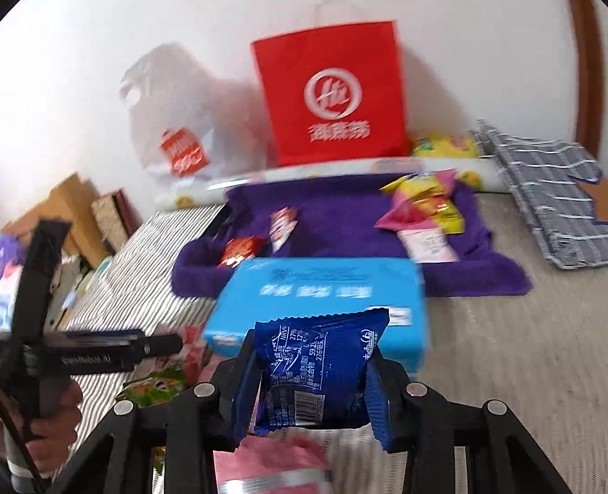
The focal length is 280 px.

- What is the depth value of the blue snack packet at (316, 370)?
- 9.7 cm
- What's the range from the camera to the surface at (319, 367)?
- 9.7 cm
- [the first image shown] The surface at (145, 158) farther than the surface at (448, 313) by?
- 26.7 cm
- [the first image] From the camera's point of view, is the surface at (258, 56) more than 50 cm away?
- no
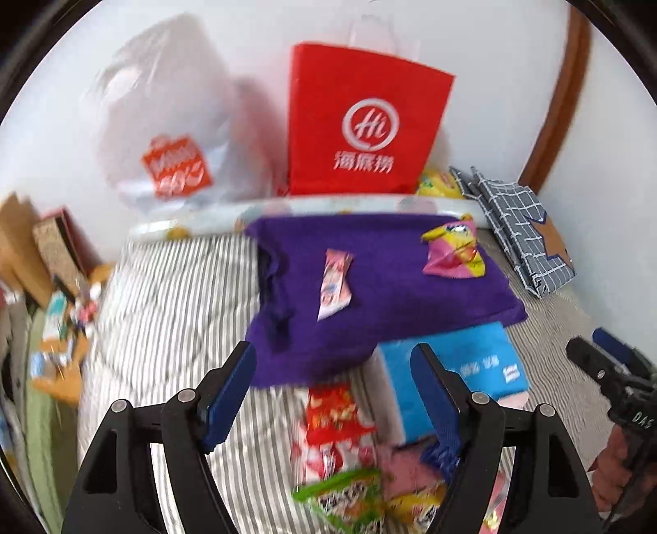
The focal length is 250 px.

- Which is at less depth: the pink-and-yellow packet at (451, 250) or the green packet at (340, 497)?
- the green packet
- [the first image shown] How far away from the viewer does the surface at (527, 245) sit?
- 26.6 cm
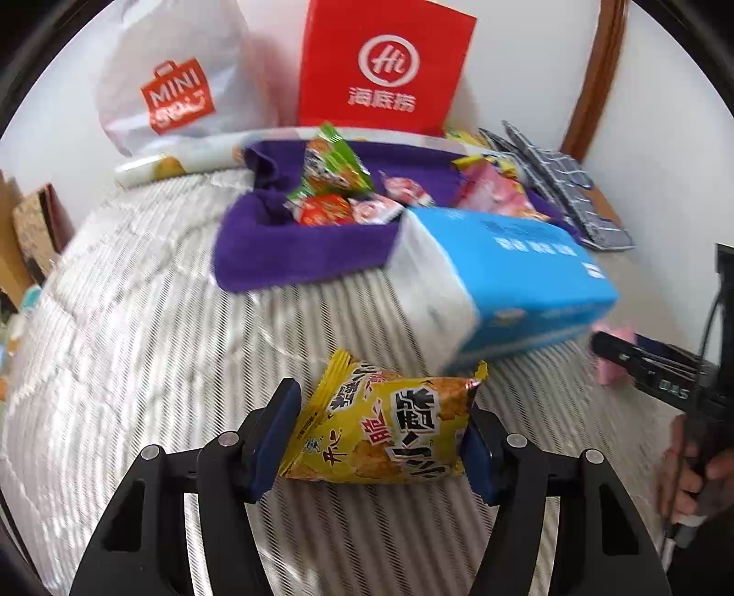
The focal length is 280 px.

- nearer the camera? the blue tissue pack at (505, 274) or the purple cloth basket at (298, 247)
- the blue tissue pack
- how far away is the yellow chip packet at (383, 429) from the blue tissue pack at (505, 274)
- 9.0 cm
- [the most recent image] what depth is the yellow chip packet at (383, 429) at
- 9.1 cm
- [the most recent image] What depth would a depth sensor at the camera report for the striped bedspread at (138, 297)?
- 14.7 cm
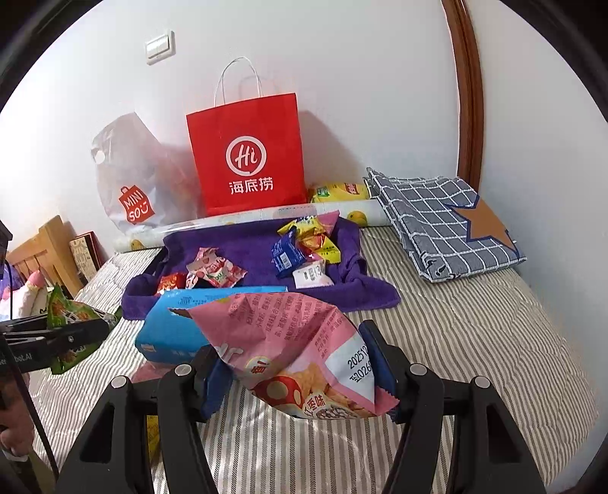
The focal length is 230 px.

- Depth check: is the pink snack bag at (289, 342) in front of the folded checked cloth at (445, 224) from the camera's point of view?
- yes
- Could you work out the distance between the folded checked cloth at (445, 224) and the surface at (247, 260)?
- 36.3 cm
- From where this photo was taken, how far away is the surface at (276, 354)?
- 8.2 cm
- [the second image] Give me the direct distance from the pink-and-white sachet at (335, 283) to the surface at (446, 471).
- 21.1 cm
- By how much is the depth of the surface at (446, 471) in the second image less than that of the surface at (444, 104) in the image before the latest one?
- 19.6 cm
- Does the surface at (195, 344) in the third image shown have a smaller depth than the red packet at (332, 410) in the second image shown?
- yes
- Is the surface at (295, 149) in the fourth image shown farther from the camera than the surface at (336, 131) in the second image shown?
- yes
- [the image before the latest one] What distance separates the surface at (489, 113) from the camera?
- 46.4 cm
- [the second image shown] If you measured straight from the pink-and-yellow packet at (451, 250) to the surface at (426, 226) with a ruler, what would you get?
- 9.0 cm
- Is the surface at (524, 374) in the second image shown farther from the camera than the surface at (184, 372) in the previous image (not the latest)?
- yes
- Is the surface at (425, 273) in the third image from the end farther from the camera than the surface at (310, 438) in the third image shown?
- yes
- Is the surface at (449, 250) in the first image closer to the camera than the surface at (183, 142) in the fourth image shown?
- yes
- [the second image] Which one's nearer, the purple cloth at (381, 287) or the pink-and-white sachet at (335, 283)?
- the pink-and-white sachet
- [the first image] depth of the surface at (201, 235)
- 34.2 cm
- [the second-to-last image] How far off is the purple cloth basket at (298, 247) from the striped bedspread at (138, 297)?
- 12.5 cm
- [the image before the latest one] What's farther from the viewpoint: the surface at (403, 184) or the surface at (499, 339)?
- the surface at (403, 184)
